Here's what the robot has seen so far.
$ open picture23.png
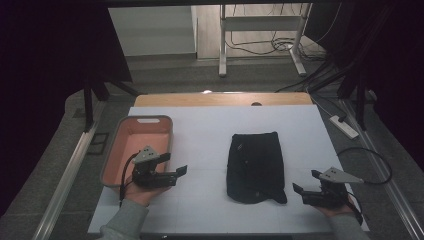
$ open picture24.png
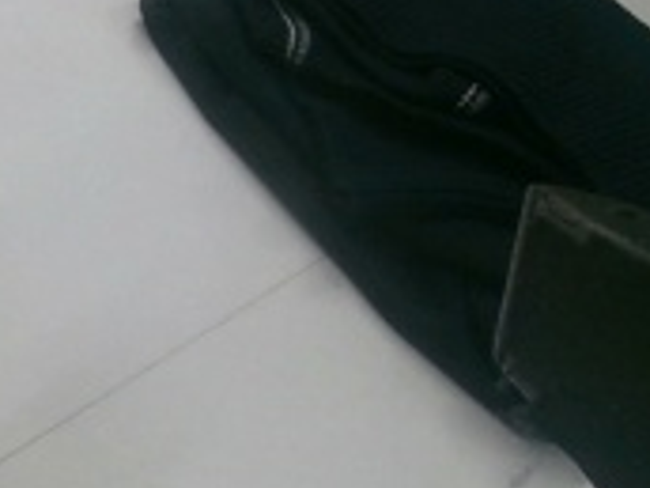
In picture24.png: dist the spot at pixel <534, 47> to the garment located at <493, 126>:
0.040m.
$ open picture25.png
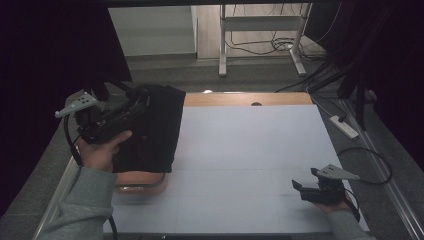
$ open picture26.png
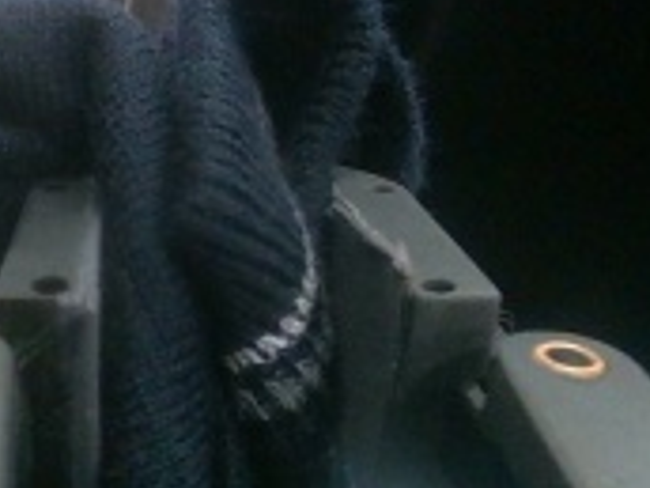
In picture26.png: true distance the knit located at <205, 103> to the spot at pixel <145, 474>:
0.039m.
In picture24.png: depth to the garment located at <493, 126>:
0.309m.
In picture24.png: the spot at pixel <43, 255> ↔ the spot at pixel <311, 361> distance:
0.092m.
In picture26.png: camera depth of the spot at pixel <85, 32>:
0.086m.
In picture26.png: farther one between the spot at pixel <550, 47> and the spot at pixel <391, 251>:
The spot at pixel <550, 47>.
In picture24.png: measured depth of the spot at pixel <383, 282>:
0.287m.
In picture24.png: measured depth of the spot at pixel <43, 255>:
0.252m.
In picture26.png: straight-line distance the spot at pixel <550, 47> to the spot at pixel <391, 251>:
1.453m.
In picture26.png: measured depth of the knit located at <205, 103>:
0.088m.
